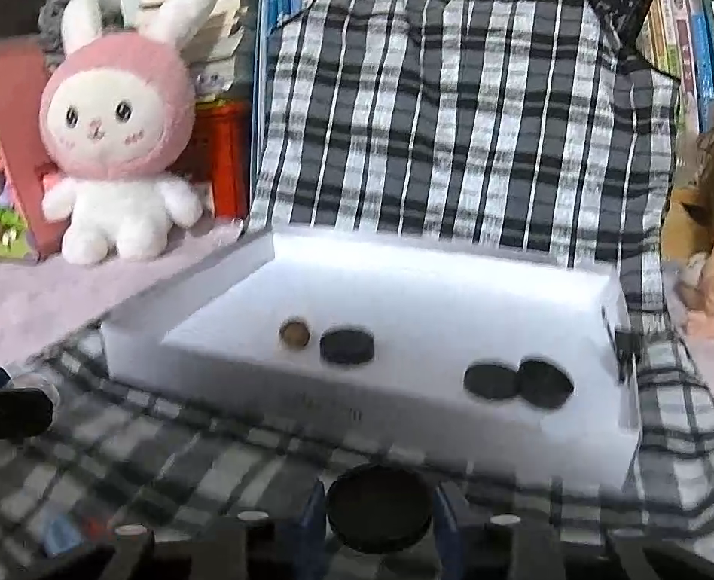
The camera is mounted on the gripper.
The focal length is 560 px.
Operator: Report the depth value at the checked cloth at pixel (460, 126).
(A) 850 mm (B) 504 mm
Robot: (B)
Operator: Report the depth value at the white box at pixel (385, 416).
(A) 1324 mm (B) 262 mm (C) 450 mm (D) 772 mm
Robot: (B)
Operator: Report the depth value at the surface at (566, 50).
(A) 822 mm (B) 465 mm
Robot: (B)
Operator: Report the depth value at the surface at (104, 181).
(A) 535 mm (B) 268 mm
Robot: (A)
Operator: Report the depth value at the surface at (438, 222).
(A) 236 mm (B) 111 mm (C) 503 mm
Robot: (C)
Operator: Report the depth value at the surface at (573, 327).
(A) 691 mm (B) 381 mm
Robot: (B)
